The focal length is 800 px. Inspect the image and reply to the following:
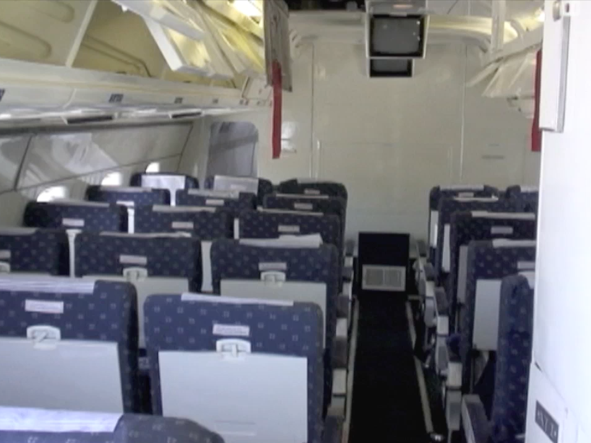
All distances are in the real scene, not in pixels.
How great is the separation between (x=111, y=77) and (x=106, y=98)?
0.37 feet

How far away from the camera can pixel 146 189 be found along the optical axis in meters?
7.46

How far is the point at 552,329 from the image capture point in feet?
8.35

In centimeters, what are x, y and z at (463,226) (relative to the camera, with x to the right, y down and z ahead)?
(119, 4, 566)

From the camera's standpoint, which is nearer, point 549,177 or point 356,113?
point 549,177

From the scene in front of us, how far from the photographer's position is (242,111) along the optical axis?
1040 cm

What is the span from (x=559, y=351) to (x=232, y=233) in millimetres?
3668

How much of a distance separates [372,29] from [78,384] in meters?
6.12

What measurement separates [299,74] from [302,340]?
28.8 feet

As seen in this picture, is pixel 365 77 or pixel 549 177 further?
pixel 365 77

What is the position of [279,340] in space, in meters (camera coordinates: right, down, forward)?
(-0.06, 0.44, 2.97)

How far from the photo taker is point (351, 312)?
8366 mm

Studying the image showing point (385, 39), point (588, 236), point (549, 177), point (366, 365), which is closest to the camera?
point (588, 236)

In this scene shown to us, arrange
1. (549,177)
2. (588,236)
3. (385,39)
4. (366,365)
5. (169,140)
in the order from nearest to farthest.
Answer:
(588,236)
(549,177)
(366,365)
(385,39)
(169,140)

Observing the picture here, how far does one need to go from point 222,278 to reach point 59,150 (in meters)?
3.08

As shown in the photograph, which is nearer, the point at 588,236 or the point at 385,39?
the point at 588,236

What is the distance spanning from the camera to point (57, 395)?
126 inches

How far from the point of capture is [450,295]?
5694 mm

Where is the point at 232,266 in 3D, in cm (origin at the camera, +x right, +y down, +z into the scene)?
(-34, 24, 433)

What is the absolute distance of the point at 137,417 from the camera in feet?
5.52

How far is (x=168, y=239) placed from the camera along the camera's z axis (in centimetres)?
436

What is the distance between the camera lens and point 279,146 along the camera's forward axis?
846 centimetres

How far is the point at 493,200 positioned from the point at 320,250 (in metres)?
3.54
